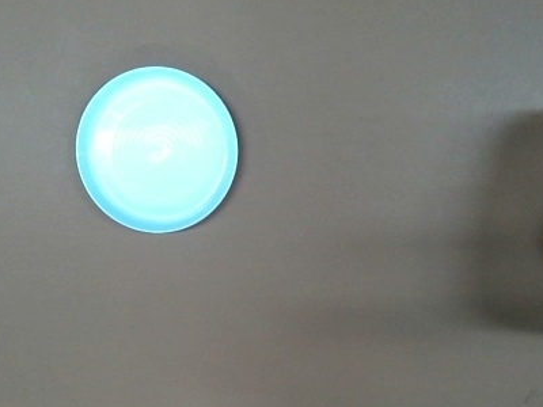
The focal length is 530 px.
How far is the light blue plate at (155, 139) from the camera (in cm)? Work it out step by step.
True size ≈ 18.5 cm
Opposite edges: (156, 67), (156, 232)
Apparent size = 232 - 67 = 165 px
Depth = focal length * true size / apparent size = 530 * 18.5 / 165 = 59.4 cm
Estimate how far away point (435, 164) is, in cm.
60.2
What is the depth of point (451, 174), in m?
0.60
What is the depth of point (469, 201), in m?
0.61
